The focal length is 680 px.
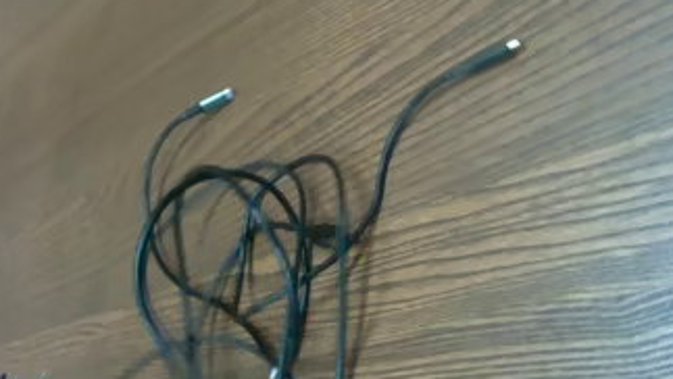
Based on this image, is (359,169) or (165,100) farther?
(165,100)

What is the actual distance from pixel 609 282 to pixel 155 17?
19.44 inches

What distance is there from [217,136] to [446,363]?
0.272 meters

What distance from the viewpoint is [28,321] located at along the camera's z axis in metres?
0.702

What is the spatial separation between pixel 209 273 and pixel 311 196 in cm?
11.4

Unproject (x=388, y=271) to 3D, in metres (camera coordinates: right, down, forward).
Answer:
(0.032, 0.049, 0.407)

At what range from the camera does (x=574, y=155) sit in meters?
0.342

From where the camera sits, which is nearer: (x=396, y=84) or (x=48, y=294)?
(x=396, y=84)

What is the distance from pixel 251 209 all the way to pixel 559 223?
238 mm

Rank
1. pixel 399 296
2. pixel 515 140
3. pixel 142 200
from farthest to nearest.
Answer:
pixel 142 200, pixel 399 296, pixel 515 140

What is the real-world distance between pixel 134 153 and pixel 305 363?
0.290 m

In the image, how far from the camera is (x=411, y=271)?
1.301 feet

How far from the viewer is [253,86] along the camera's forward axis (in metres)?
0.529

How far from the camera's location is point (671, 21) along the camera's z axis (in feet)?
1.047

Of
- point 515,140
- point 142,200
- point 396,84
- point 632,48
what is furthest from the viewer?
point 142,200

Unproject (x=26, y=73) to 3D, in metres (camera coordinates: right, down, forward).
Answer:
(-0.376, -0.141, 0.830)

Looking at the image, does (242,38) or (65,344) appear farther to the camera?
(65,344)

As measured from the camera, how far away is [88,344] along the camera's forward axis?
61.7 centimetres

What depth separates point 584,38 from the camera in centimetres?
34.8

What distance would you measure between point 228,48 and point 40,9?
372mm

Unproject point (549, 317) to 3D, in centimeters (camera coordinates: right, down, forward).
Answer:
(10.6, 6.4, 33.6)

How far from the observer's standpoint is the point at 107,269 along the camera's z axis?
2.033 ft

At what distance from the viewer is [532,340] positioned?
340 mm
